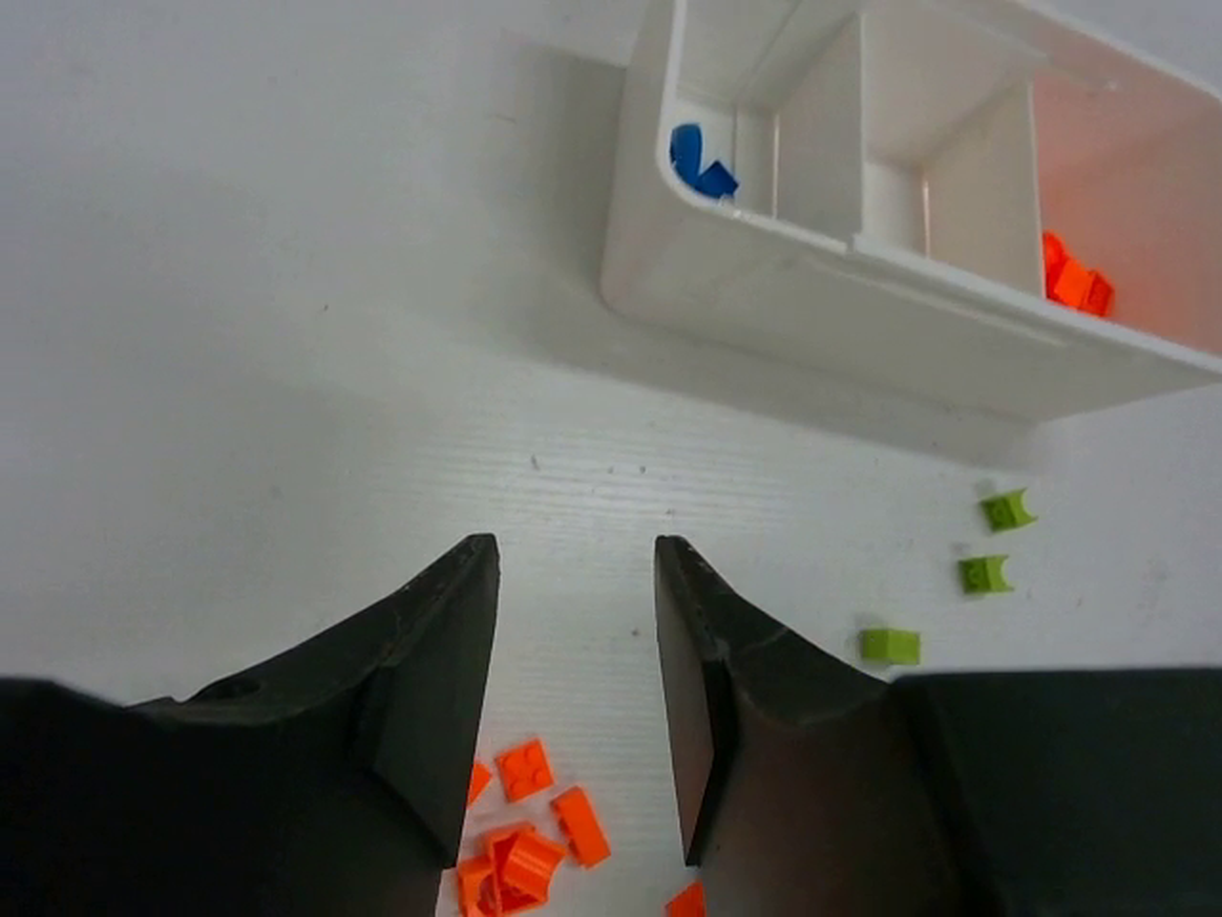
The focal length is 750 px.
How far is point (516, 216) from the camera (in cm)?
30.2
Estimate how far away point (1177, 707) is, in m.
0.03
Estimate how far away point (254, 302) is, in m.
0.26
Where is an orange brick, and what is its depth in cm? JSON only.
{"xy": [524, 765], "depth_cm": 25.1}
